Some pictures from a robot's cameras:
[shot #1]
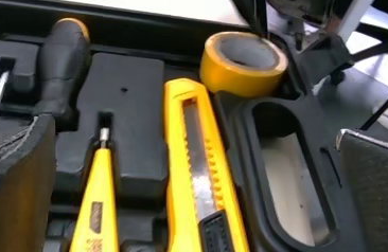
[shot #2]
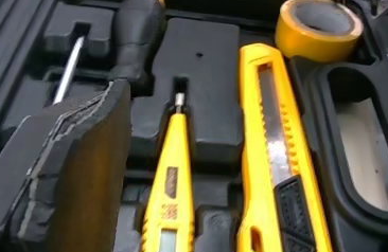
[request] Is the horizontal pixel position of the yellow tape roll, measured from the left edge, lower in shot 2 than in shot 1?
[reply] no
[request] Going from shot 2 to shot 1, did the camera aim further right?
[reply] yes
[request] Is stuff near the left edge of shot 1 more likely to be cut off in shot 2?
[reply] no
